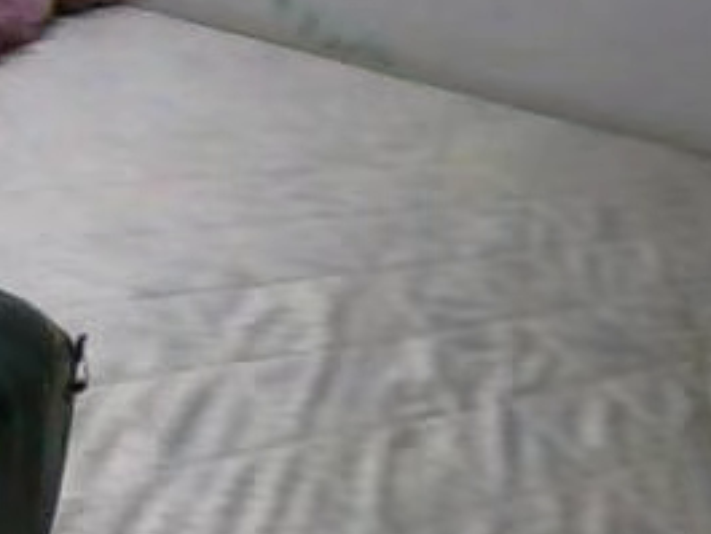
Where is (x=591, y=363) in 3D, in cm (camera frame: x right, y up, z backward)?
(18.5, -7.7, -85.6)

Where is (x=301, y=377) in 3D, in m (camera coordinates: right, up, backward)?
(-0.038, -0.078, -0.762)

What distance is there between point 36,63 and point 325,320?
19.96 inches

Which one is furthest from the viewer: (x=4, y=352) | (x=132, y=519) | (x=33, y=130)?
(x=33, y=130)

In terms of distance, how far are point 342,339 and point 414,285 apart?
11.6 centimetres

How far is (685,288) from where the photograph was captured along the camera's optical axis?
1.000 meters

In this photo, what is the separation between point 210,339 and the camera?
2.549 ft

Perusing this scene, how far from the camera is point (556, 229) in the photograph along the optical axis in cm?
105.1

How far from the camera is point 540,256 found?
99.4 cm

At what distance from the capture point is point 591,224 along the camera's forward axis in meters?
1.079

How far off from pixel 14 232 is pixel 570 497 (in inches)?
18.33

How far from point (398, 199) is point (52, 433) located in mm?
949

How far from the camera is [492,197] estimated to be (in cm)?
108.2

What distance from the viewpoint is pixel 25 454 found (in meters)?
0.085

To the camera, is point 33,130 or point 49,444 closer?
point 49,444

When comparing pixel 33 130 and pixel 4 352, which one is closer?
pixel 4 352

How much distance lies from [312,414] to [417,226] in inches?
12.28

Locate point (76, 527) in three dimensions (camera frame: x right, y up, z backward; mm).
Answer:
(-155, -145, -596)

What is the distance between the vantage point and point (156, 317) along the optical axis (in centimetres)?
78.7

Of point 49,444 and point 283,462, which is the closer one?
point 49,444

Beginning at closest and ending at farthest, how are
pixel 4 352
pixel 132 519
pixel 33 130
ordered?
pixel 4 352 < pixel 132 519 < pixel 33 130

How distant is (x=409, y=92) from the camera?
1286 millimetres

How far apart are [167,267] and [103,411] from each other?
18.9 centimetres
